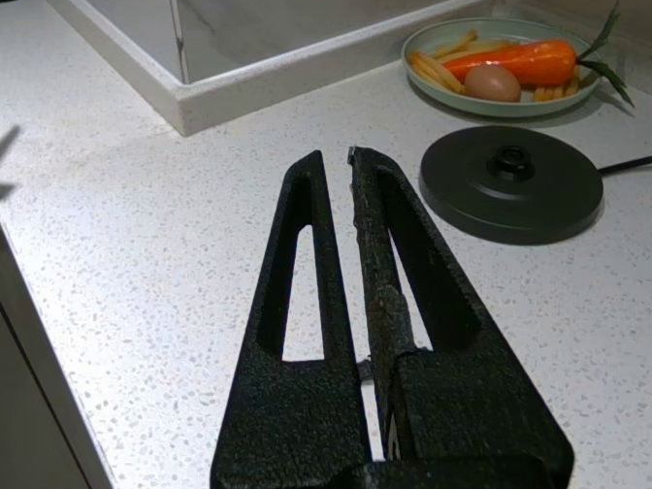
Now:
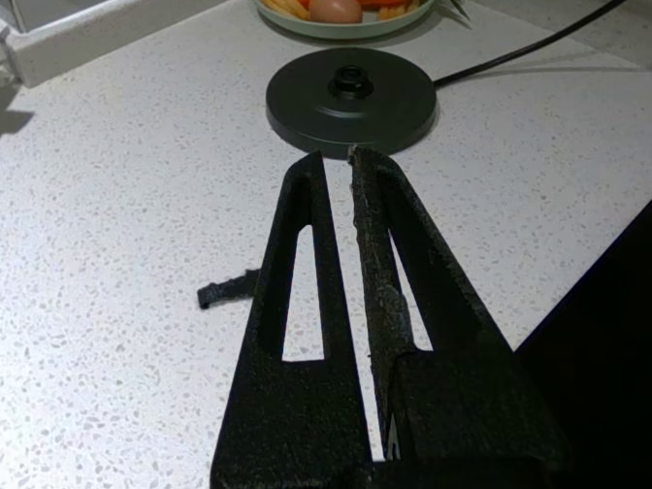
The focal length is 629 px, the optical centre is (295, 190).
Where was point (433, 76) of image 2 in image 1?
[597, 163]
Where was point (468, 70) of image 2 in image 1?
[635, 161]
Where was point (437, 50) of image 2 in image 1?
[599, 137]
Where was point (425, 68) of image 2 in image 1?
[588, 155]
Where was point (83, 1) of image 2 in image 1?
[244, 58]
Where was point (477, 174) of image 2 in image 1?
[651, 275]
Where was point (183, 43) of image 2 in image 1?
[333, 106]
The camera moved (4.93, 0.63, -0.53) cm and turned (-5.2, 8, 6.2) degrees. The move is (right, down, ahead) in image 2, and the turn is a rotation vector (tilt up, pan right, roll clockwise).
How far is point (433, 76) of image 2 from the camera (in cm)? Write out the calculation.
Same point in image 1: (597, 163)
Lens distortion: small
Corrected for the turn = (597, 163) rotated by (5.2, -8, -6.2) degrees = (490, 82)
Shift in x = 490 − 433 = 57 px
Pixels from centre = 490 − 295 = 195 px
Depth = (focal length × move right − pixels from centre × move ahead) ÷ shift = (629 × 4.93 − 195 × (-0.53)) ÷ 57 = (3100.97 − (-103.35)) ÷ 57 = 3204.32 ÷ 57 = 56.2 cm
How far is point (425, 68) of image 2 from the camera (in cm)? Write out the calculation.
Same point in image 1: (588, 155)
Lens distortion: small
Corrected for the turn = (588, 155) rotated by (5.2, -8, -6.2) degrees = (482, 75)
Shift in x = 482 − 425 = 57 px
Pixels from centre = 482 − 295 = 187 px
Depth = (focal length × move right − pixels from centre × move ahead) ÷ shift = (629 × 4.93 − 187 × (-0.53)) ÷ 57 = (3100.97 − (-99.11)) ÷ 57 = 3200.08 ÷ 57 = 56.1 cm
